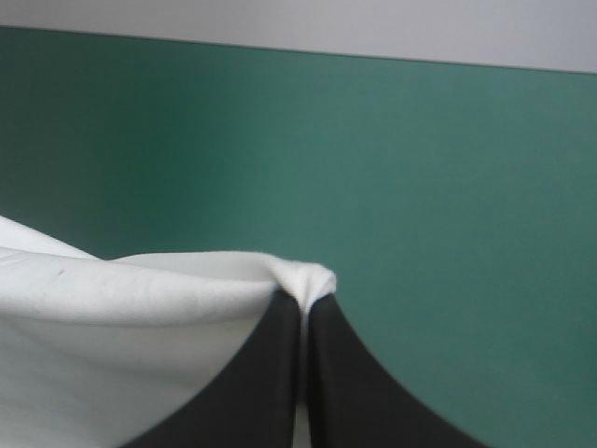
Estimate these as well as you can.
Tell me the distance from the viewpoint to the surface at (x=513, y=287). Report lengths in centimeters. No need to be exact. Estimated at 46 centimeters.
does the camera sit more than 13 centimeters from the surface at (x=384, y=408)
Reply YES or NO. NO
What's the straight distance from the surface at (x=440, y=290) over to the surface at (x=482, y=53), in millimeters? Just about 278 millimeters.
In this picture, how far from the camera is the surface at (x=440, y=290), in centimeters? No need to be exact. Maybe 46 centimeters.
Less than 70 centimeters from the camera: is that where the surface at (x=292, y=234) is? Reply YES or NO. YES
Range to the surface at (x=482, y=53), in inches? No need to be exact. The depth is 21 inches.
